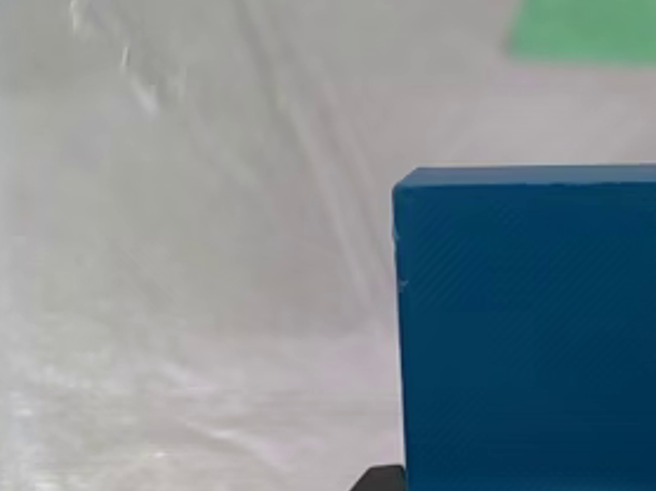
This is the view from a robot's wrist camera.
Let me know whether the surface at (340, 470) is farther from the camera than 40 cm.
nope
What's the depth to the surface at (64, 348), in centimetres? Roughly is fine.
about 21 cm
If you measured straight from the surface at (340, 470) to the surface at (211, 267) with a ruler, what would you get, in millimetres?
about 53 mm
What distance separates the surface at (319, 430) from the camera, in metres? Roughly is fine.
about 0.21 m
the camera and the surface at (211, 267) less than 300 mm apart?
yep
